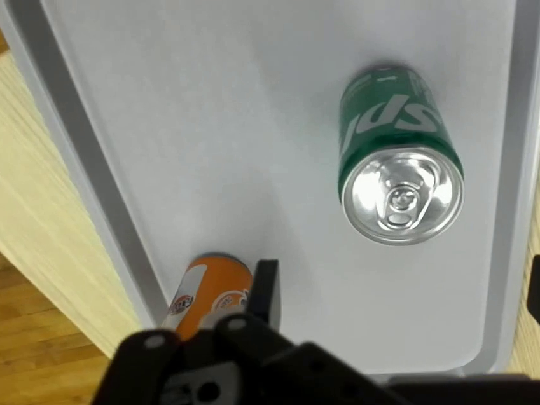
width of the green can at (399, 163)?
A. 5.1 cm
B. 3.5 cm
C. 7.6 cm
=> A
distance camera the green can at (399, 163)
A. 12.6 cm
B. 46.7 cm
C. 30.2 cm
D. 19.5 cm
=> D
How far do you reckon the tray at (184, 88) is from the green can at (399, 163)?
A. 28.3 cm
B. 49.9 cm
C. 88.1 cm
D. 16.0 cm
=> D
